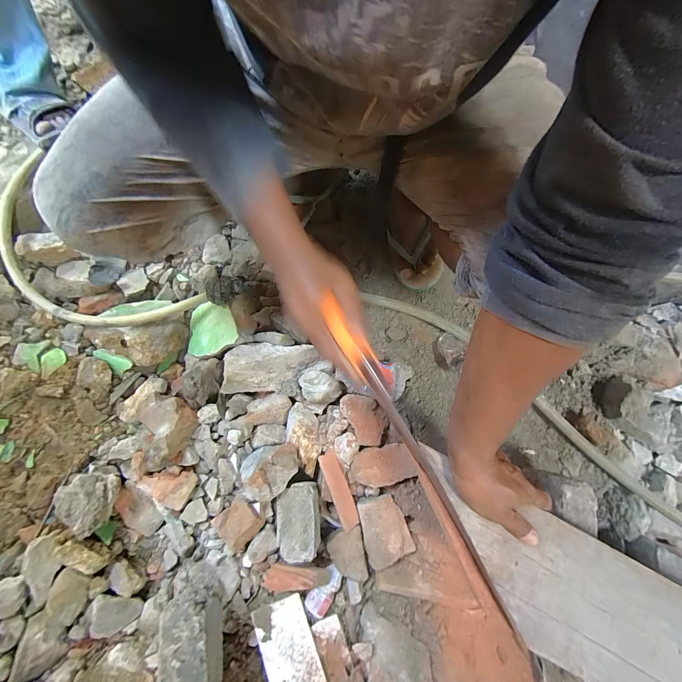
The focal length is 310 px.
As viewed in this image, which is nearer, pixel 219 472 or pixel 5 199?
pixel 219 472

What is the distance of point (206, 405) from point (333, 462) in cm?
28.5

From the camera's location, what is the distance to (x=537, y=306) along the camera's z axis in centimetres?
22.6

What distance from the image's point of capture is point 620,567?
36.9 centimetres

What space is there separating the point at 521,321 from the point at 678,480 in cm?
74.8

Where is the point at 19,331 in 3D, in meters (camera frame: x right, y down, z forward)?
(-0.695, -0.020, 0.669)

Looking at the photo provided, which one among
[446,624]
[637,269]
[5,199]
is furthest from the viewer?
[5,199]

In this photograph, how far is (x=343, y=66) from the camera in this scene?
0.220 meters

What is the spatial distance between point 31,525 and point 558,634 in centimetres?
83.7

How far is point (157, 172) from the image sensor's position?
380mm

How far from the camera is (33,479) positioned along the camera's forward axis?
0.583 meters

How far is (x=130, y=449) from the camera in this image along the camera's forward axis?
0.615m

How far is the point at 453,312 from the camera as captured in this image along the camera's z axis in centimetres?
67.6

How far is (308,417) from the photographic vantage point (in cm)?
60.7

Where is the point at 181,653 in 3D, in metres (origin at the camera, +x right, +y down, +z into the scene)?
(-0.217, 0.425, 0.421)

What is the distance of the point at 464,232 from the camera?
365 mm

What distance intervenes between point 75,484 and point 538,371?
0.734m

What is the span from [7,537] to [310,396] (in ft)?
1.952

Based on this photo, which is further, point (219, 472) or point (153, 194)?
point (219, 472)

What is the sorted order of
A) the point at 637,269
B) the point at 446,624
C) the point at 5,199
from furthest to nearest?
the point at 5,199
the point at 446,624
the point at 637,269

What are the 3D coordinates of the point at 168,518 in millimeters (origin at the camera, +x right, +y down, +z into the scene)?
(-332, 342, 594)

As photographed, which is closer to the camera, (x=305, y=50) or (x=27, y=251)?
(x=305, y=50)

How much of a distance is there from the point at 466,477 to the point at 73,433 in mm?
729
